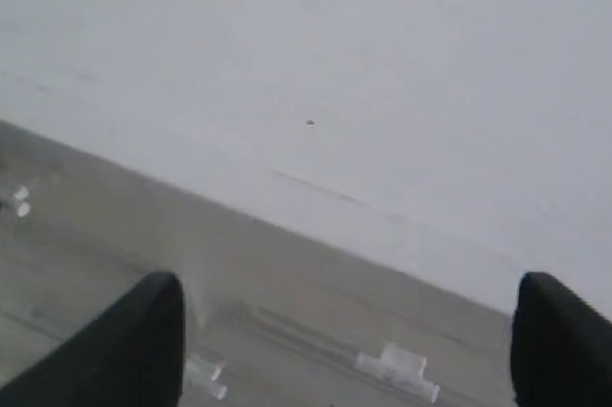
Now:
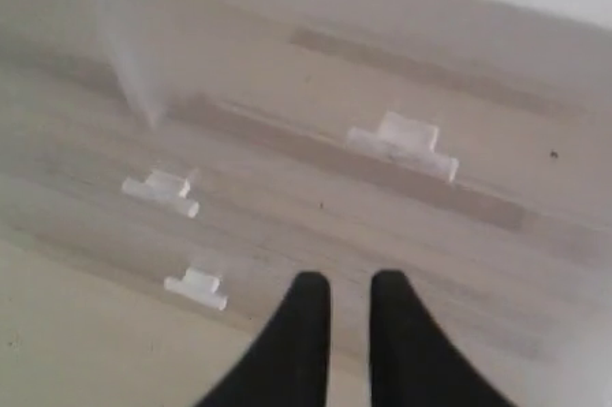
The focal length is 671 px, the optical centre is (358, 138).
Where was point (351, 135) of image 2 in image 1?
[359, 359]
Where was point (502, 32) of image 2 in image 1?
[469, 321]
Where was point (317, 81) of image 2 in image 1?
[337, 314]
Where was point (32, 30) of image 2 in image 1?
[119, 248]
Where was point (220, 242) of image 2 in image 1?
out of view
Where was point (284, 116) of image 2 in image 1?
[308, 333]
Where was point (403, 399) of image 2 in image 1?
on the gripper
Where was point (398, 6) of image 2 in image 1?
[400, 294]
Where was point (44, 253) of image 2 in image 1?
out of view
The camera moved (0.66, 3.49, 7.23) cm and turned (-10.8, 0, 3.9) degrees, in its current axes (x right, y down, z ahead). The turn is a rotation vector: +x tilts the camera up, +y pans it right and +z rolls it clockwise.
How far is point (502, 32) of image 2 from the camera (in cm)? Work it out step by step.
Match in image 1: (469, 321)
Lens distortion: small
Corrected for the turn = (469, 321) rotated by (10.8, 0, -3.9) degrees = (473, 183)
Shift in y = 183 − 32 = 151 px
Pixels from centre = 183 − 138 = 45 px
Depth = (focal length × move down − pixels from centre × move ahead) ÷ shift = (671 × 3.49 − 45 × 7.23) ÷ 151 = (2341.79 − 325.35) ÷ 151 = 2016.44 ÷ 151 = 13.4 cm
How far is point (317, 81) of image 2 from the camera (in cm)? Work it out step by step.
Match in image 1: (337, 314)
Lens distortion: small
Corrected for the turn = (337, 314) rotated by (10.8, 0, -3.9) degrees = (345, 185)
Shift in y = 185 − 81 = 104 px
Pixels from centre = 185 − 138 = 47 px
Depth = (focal length × move down − pixels from centre × move ahead) ÷ shift = (671 × 3.49 − 47 × 7.23) ÷ 104 = (2341.79 − 339.81) ÷ 104 = 2001.98 ÷ 104 = 19.2 cm
